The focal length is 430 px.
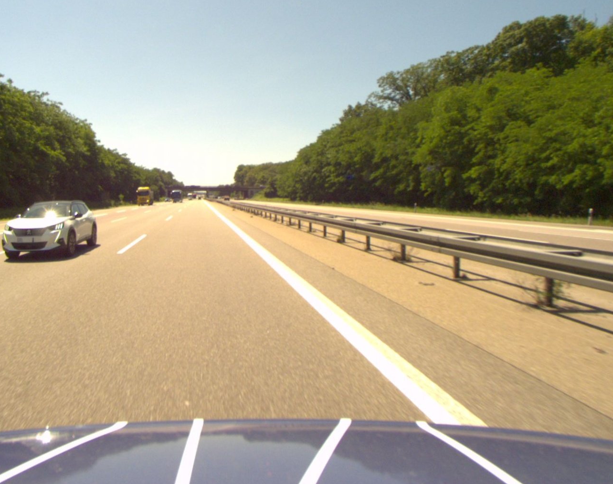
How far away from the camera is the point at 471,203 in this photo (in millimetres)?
55904

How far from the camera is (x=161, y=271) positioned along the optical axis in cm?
931

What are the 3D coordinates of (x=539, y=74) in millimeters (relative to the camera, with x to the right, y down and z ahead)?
(24030, -18417, 53457)

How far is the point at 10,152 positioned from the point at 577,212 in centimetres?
5408

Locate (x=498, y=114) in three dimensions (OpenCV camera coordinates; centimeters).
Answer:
(1776, -1275, 4764)

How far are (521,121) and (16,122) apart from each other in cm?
4966

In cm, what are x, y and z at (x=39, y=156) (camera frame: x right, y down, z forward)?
(-3626, -1133, 5147)

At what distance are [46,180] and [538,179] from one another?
5268cm

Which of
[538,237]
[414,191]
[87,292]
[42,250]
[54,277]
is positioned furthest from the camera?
[414,191]

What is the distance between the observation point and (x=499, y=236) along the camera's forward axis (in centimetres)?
1999

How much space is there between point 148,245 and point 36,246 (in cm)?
458

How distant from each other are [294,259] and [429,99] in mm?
58898

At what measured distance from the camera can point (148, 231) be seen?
19.7 meters

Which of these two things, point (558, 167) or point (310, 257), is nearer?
point (310, 257)

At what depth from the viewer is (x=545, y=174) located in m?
42.5

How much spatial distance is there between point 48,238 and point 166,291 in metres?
4.94

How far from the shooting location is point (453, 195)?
52.7 meters

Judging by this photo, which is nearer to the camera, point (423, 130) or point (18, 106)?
point (18, 106)

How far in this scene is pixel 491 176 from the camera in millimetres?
48143

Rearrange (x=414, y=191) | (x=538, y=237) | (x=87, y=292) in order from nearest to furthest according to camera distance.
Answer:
(x=87, y=292), (x=538, y=237), (x=414, y=191)

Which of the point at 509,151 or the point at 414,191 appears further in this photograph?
the point at 414,191

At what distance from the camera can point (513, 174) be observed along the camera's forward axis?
149ft

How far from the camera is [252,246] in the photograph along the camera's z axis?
14.1 m
